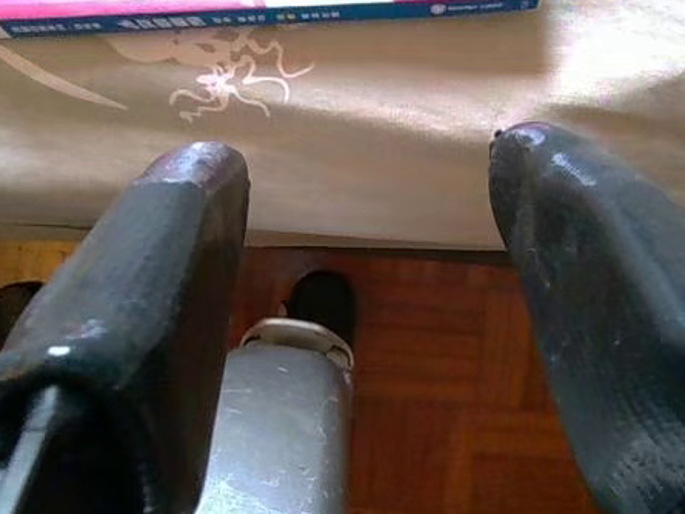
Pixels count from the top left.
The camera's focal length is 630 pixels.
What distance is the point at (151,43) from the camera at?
Looks like 22.9 cm.
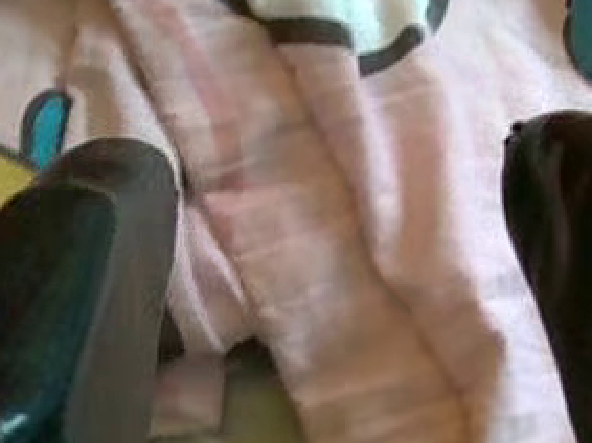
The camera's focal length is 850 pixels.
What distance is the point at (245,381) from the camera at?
Looks like 32.1 cm.
